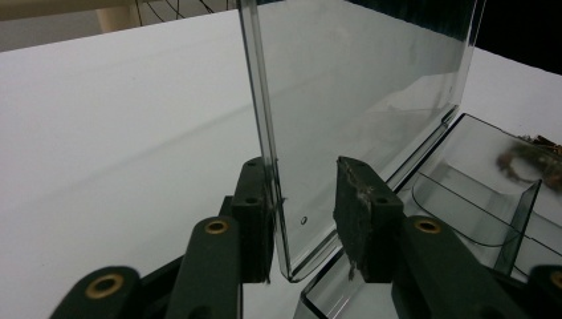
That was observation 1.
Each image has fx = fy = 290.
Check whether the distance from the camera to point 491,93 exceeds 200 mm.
Yes
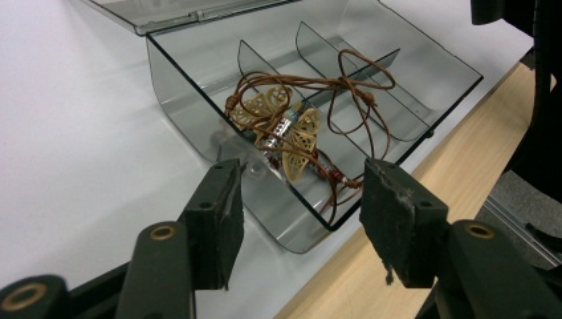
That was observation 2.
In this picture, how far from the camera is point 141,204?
About 136 mm.
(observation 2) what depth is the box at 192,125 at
About 148 mm from the camera.
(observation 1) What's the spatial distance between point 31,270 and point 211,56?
The distance is about 263 mm.
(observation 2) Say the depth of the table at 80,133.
That's 147 mm.
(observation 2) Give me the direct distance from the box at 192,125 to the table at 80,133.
It comes to 59 mm.
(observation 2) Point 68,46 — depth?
Depth: 177 mm.
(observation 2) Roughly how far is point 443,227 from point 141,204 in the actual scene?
It comes to 125 mm.
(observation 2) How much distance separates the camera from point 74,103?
156 mm.
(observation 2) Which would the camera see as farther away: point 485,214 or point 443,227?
Point 485,214, it's more distant.
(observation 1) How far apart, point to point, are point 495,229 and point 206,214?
About 170 mm apart.
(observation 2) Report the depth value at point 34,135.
Point 34,135 sits about 140 mm away.
